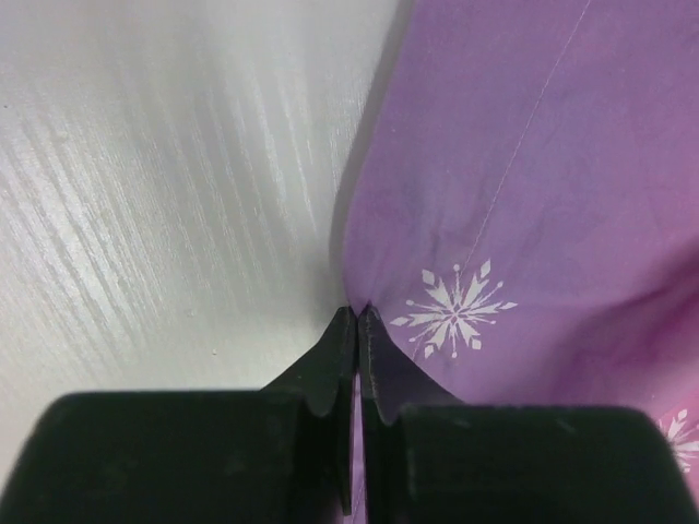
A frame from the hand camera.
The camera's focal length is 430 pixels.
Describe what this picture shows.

A dark two-fingered gripper is at the edge of a purple and pink cloth with white snowflake designs, lying on a pale, streaked surface.

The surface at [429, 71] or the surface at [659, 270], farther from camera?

The surface at [659, 270].

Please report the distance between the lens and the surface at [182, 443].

Approximately 3.1 centimetres.

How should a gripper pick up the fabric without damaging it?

Pinch an edge gently, without tugging

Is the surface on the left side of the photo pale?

Yes, it is pale

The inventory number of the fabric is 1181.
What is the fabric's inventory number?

The fabric's inventory number is 1181.

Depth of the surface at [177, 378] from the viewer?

It's roughly 14.1 centimetres from the lens.

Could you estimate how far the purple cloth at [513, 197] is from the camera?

13.8 centimetres or so.

